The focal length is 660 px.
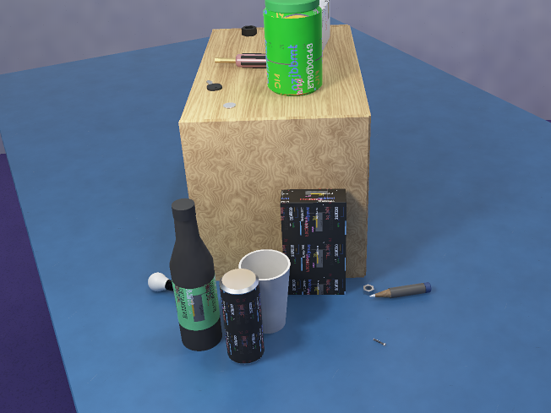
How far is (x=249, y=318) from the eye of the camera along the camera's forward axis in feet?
2.88

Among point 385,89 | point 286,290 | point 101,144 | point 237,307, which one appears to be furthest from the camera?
point 385,89

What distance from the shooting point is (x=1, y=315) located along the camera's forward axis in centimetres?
241.8

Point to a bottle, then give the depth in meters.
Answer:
(193, 281), 0.883 meters

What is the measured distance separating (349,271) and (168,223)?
37.4cm

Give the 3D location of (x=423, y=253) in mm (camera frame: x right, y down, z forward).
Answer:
(254, 81, 1122)

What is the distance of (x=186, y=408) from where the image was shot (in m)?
0.86

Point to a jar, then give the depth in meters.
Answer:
(293, 42), 0.952 meters

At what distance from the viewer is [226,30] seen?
4.284 ft

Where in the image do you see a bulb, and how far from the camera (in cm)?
[160,282], 105.2 cm

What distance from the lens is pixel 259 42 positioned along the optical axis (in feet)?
4.04

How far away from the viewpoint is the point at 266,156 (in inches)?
37.89

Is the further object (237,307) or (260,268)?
(260,268)

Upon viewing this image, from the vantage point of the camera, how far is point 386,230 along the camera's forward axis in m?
1.19

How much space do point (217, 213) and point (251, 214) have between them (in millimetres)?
52

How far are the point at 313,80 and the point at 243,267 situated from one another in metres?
0.30

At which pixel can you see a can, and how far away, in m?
(242, 315), 0.870 m

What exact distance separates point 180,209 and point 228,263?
0.25 m

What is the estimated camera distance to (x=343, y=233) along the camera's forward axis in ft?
3.21

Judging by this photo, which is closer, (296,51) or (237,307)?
(237,307)

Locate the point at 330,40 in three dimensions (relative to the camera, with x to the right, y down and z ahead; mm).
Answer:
(103, -308, 1222)
